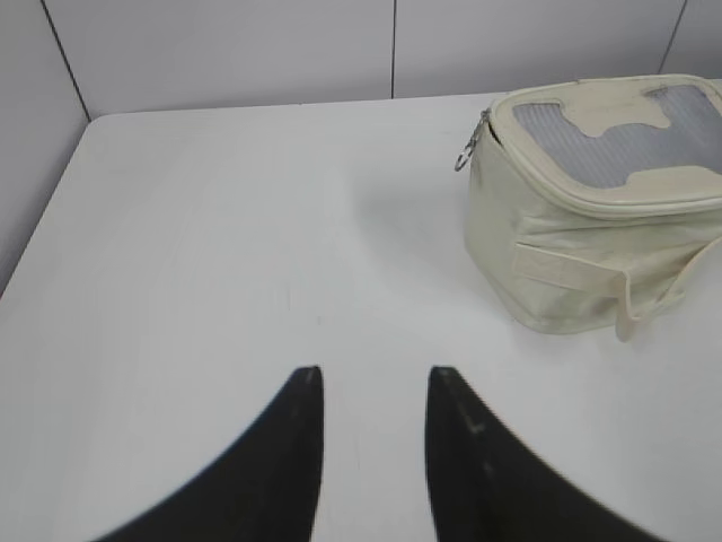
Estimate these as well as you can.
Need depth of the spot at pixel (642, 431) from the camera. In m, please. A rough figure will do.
0.32m
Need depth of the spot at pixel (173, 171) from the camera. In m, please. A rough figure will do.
0.51m
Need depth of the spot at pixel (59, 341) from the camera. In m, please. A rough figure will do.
0.37m
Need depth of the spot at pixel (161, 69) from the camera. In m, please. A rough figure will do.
0.56m
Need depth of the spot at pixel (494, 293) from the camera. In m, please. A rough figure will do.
0.40m
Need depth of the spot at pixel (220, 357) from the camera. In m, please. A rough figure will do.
0.36m
